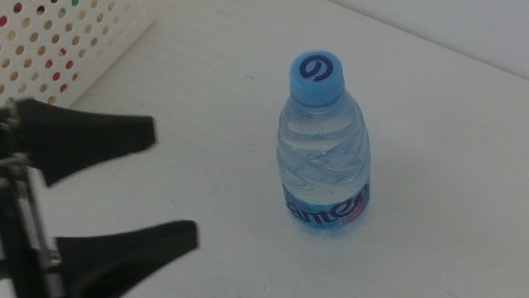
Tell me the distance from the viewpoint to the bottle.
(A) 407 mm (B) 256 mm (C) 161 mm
A
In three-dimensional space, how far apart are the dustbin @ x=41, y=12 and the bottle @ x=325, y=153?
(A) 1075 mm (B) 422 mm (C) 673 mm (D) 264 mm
D
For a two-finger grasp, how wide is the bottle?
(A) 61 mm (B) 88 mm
A
